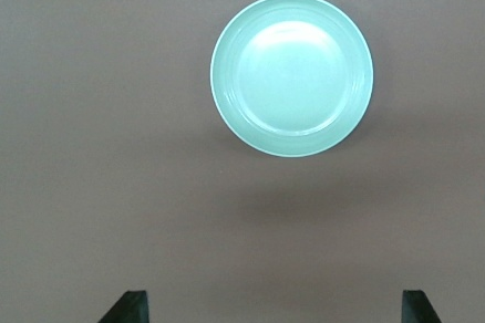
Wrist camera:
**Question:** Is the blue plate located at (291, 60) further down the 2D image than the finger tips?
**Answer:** No.

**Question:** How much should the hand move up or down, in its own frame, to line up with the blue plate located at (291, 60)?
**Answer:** 0.125 meters up.

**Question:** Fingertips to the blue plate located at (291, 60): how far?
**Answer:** About 0.402 meters.

